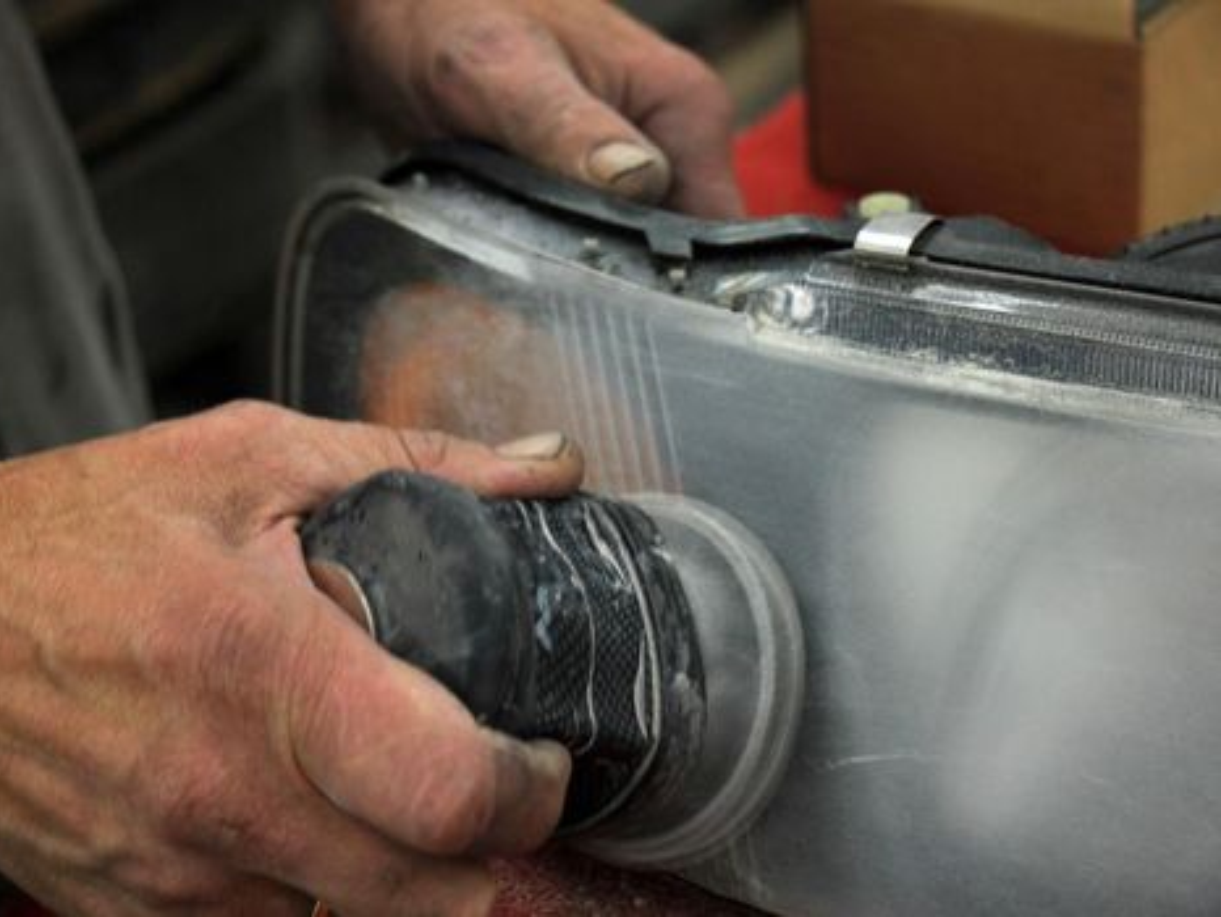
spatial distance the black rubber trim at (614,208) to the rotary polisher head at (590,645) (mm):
148
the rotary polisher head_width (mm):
60
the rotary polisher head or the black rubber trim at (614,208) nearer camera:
rotary polisher head
